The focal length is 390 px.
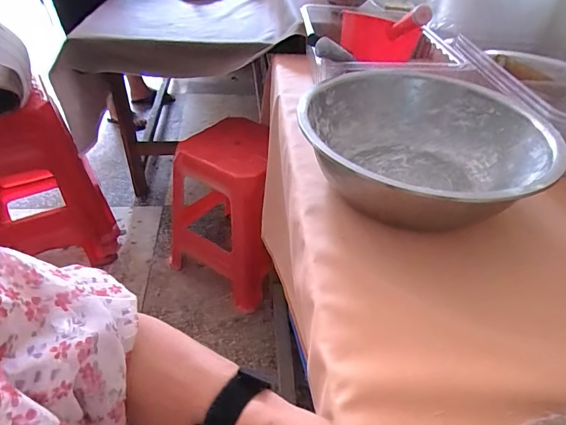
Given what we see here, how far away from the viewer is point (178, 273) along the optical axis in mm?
1330

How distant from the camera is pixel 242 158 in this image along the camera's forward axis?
3.562ft

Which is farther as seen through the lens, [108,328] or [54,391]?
[108,328]

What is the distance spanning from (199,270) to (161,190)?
20.41 inches

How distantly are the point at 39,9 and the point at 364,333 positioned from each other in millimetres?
1920

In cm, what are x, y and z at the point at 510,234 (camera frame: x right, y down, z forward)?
(28.1, 2.6, 47.3)

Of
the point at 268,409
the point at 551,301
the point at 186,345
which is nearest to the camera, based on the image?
the point at 268,409

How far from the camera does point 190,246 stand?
4.303 ft

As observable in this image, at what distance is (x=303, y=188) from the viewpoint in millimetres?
569

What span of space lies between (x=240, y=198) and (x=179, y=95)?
1580mm

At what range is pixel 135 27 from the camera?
46.07 inches

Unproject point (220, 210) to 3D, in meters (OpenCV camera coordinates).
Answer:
(-0.248, -0.009, 1.541)

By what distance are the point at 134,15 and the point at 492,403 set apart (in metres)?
1.288

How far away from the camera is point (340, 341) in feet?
1.249

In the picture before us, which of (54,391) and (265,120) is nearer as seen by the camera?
(54,391)

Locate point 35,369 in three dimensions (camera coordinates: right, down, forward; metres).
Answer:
(-0.134, 0.085, 0.212)

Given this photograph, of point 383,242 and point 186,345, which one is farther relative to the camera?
point 383,242

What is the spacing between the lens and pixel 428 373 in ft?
1.167

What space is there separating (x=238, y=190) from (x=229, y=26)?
50.7cm

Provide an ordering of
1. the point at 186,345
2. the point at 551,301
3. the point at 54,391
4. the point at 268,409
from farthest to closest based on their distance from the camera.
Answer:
the point at 551,301 → the point at 186,345 → the point at 268,409 → the point at 54,391

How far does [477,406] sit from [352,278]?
0.551ft

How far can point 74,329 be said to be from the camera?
23.9cm

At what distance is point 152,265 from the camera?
4.466 ft
